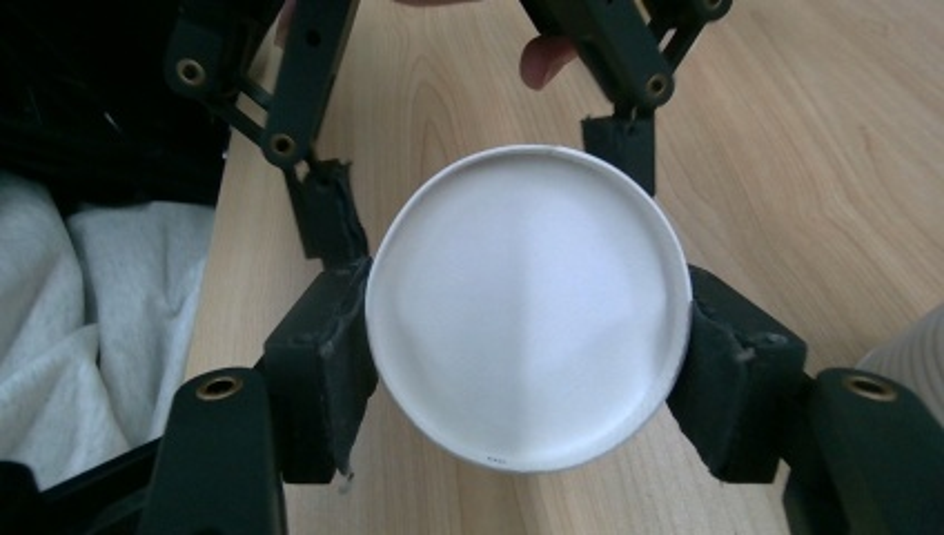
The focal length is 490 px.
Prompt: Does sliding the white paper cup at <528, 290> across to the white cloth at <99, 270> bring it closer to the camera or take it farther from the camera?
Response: farther

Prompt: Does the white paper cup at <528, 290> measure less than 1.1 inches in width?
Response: No.

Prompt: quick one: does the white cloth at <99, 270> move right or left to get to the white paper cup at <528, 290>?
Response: right

